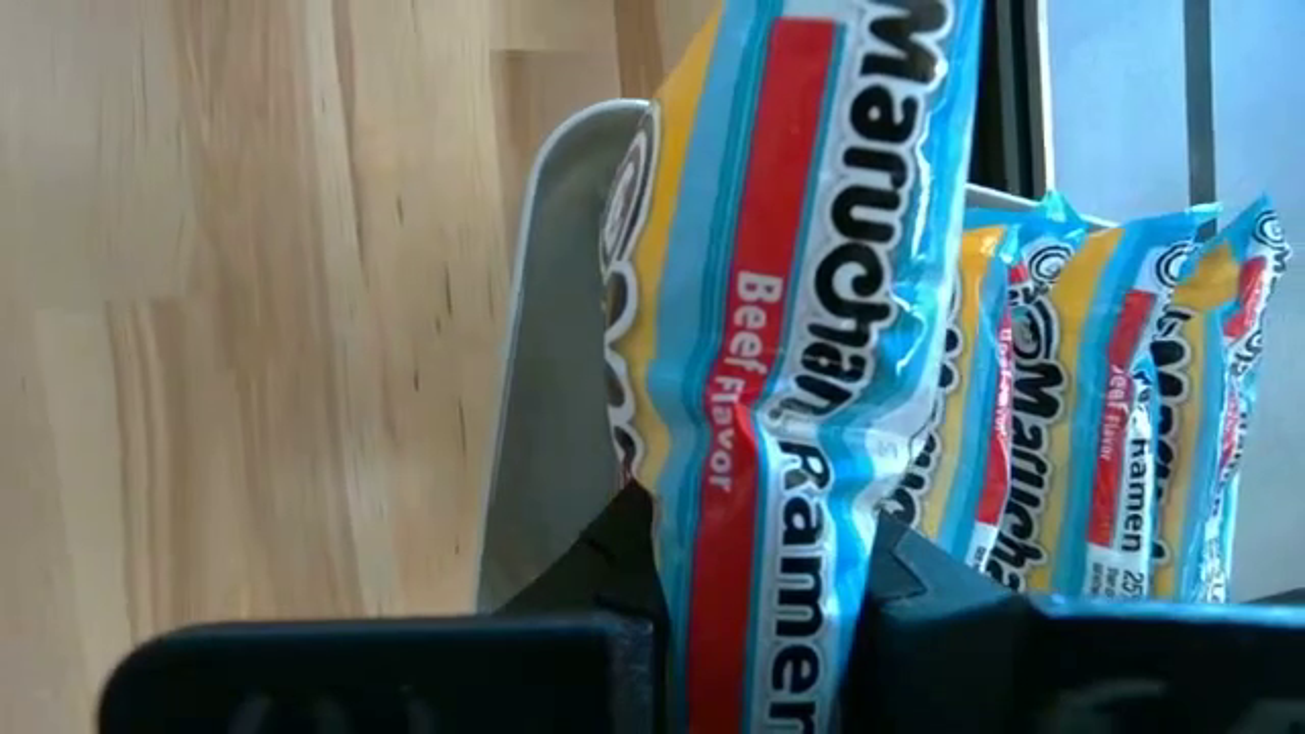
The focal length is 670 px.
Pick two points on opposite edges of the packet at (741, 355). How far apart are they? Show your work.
Actual span ≈ 3.7 cm
Opposite edges: (607, 340), (937, 378)
Span in the image = sqrt((937 - 607)^2 + (378 - 340)^2) = 332 px
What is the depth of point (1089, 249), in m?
0.155
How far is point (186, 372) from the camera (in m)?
0.199
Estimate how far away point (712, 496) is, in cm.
6.2
